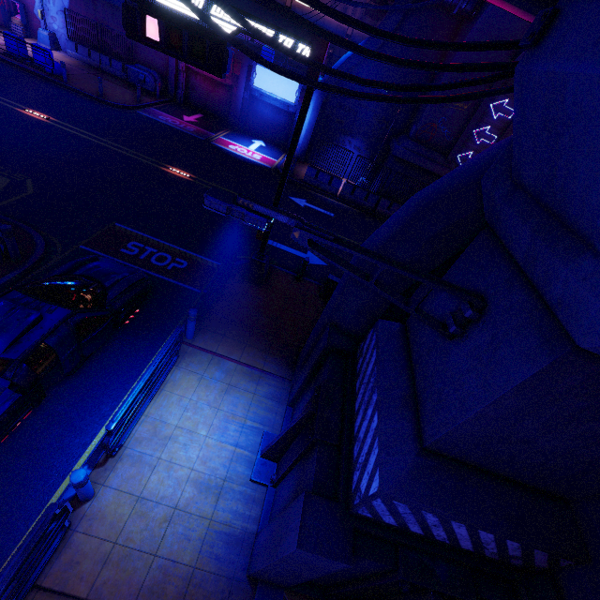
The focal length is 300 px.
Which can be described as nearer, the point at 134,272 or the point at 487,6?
the point at 134,272

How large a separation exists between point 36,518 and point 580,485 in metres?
8.01

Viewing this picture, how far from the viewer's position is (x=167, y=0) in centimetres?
691

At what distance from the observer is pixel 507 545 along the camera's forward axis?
370cm

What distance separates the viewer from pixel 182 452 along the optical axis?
6379 mm

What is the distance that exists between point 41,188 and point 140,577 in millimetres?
12854

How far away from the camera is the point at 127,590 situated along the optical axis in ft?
15.6

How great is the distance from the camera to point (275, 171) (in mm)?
20312

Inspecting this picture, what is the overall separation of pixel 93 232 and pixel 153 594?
10.3 metres

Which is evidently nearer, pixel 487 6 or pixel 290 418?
pixel 290 418

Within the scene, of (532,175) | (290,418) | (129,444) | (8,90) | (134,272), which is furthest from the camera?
(8,90)

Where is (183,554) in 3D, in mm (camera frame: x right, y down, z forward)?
(-2046, 4461, 5258)

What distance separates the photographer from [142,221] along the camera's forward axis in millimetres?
11781

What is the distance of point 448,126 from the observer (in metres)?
17.8

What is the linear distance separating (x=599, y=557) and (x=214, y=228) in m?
13.6

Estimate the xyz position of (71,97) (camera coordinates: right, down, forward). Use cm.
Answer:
(-1373, -1221, 1805)

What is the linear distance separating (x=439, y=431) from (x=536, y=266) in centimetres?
192

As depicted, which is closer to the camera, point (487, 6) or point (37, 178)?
point (37, 178)

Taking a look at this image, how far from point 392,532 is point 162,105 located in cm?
2788

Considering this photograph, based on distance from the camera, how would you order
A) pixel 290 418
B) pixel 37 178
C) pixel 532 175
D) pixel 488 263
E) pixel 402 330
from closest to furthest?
pixel 532 175, pixel 488 263, pixel 402 330, pixel 290 418, pixel 37 178

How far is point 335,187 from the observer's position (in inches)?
788

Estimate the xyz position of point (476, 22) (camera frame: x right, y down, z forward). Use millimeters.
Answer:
(8426, -13254, 14305)

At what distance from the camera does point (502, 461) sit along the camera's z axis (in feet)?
10.9
